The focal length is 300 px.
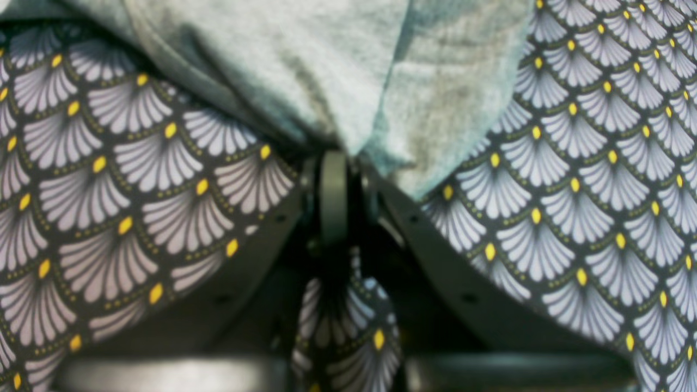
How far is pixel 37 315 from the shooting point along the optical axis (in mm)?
95

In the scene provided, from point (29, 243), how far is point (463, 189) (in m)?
0.160

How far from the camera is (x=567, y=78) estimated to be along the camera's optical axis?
148 mm

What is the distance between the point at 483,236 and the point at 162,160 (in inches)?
5.06

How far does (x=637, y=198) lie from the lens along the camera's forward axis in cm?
13.3

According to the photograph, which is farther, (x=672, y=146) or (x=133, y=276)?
(x=672, y=146)

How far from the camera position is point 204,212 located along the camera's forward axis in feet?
0.359

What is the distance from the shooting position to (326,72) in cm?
11.3

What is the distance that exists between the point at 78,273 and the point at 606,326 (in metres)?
0.193

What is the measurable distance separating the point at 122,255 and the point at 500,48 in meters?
0.162

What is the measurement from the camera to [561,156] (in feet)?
0.443

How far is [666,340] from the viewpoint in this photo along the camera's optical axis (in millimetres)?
115

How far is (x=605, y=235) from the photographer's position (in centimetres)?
12.5

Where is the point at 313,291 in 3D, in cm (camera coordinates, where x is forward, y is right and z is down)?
(10.5, -1.2, 3.3)

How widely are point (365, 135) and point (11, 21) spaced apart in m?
0.162

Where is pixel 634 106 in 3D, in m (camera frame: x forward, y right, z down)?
(0.148, 0.144, -0.045)

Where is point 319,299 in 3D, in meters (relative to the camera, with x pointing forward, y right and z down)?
(0.105, -0.010, 0.036)

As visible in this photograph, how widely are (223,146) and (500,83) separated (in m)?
0.112

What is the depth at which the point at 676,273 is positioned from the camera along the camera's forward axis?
0.124 m

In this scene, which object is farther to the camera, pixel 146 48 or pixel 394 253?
pixel 146 48
